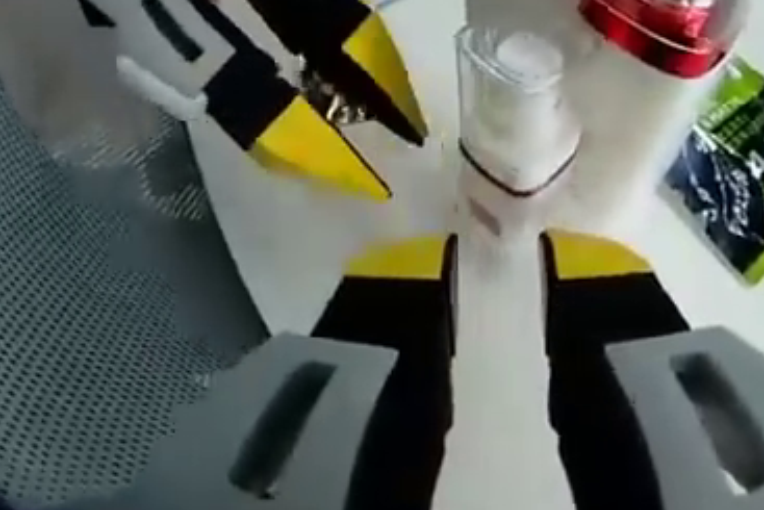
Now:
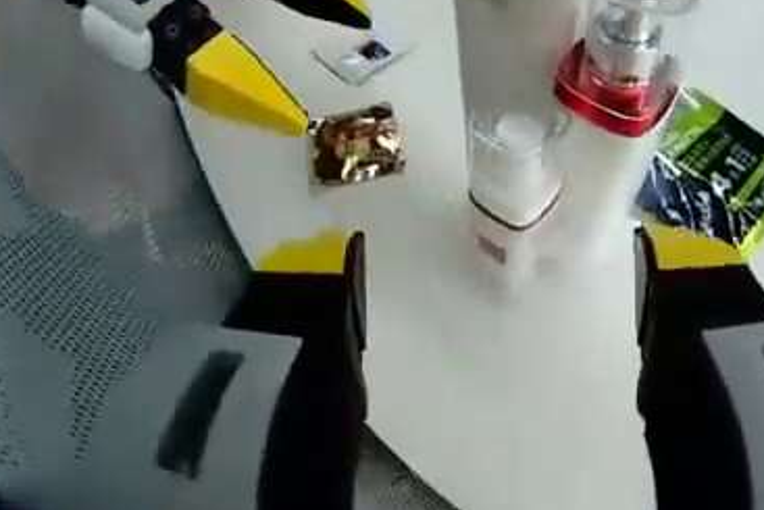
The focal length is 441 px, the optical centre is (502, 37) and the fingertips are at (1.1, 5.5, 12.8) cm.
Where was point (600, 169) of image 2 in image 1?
[634, 119]
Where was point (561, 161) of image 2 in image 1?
[581, 105]
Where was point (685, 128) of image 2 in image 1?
[725, 97]
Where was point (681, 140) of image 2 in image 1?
[719, 109]
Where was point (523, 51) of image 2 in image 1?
out of view
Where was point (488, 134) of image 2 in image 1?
[486, 57]
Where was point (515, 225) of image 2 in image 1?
[516, 190]
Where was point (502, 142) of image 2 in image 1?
[503, 67]
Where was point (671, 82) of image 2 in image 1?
[737, 15]
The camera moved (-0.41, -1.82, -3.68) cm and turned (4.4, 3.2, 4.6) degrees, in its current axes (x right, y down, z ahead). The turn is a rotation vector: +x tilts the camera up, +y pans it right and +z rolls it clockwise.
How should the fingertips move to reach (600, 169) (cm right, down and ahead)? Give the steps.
Match in image 1: (634, 119)
Lens distortion: too large to triangulate
Depth by eye ~ 14.7 cm
Right of the camera ~ 3.4 cm
Down from the camera ~ 4.6 cm
From the fingertips = (right, down, depth) - fingertips = (3.4, 4.6, 14.7) - (1.1, 5.5, 12.8) = (2.3, -0.9, 1.9) cm
Between the fingers? no
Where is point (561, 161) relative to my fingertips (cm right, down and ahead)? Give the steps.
Match in image 1: (581, 105)
Lens distortion: too large to triangulate
Depth by eye ~ 15.1 cm
Right of the camera ~ 2.1 cm
Down from the camera ~ 4.4 cm
From the fingertips = (right, down, depth) - fingertips = (2.1, 4.4, 15.1) - (1.1, 5.5, 12.8) = (1.0, -1.1, 2.3) cm
Between the fingers? no
